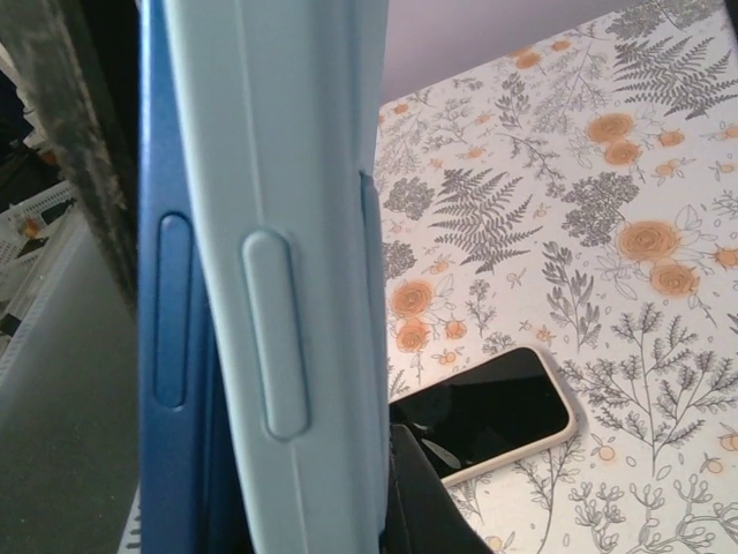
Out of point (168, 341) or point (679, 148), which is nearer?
point (168, 341)

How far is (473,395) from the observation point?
1.187ft

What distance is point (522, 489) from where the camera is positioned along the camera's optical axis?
319mm

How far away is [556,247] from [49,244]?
920mm

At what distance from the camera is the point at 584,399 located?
337 millimetres

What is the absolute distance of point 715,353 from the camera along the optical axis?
1.052ft

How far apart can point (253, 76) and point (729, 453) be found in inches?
13.69

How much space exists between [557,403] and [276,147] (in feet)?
1.100

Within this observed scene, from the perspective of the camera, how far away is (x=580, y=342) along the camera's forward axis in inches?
14.30

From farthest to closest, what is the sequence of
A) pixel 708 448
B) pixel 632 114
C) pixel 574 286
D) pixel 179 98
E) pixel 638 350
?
1. pixel 632 114
2. pixel 574 286
3. pixel 638 350
4. pixel 708 448
5. pixel 179 98

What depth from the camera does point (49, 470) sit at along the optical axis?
0.522m

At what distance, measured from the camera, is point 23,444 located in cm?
56.9

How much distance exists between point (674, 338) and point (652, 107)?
9.77 inches

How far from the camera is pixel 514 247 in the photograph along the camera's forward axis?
0.442 metres

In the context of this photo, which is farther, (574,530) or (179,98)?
(574,530)

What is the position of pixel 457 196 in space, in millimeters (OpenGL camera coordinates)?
(90, 82, -513)

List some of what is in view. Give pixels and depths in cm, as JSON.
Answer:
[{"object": "pale blue phone case", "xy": [276, 231], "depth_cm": 4.1}]

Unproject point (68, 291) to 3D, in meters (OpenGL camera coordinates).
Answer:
(-0.478, -0.023, -0.766)
